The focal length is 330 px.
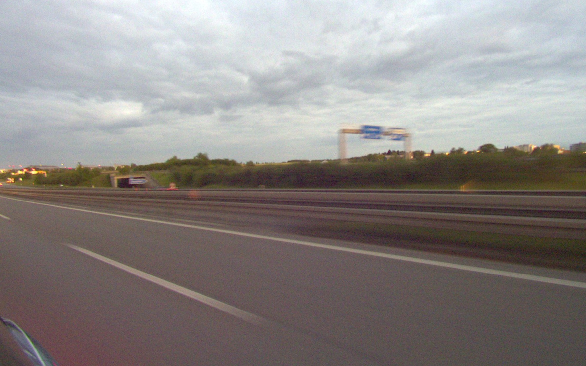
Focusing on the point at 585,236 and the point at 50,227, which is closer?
the point at 585,236

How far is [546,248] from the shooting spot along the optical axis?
635 centimetres

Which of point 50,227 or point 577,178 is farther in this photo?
point 577,178

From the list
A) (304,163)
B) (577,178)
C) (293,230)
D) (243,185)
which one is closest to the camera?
(293,230)

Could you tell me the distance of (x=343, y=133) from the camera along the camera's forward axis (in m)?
54.8

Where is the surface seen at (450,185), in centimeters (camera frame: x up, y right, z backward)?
(-24, 1712, -3583)

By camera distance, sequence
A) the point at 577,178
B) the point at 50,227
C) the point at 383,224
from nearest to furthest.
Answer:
the point at 383,224
the point at 50,227
the point at 577,178

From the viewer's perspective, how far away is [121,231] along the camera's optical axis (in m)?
11.4

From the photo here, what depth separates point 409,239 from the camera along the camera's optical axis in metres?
8.11

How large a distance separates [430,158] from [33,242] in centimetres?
3913

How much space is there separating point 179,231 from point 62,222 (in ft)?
25.1

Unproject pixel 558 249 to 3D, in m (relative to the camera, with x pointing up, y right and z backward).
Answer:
(-1.22, 5.04, -6.24)

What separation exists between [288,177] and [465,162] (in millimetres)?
29272

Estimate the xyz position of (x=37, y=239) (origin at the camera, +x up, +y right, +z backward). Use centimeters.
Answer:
(-163, -752, -974)

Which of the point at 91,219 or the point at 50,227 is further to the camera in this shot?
the point at 91,219

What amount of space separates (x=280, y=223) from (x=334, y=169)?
35.1m

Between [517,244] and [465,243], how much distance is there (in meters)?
0.96

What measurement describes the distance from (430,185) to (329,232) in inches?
1206

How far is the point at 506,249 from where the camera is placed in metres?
6.62

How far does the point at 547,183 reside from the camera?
98.4 ft

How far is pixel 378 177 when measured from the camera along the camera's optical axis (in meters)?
40.7

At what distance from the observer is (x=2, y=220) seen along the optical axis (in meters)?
16.3

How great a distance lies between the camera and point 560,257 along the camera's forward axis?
5.94m
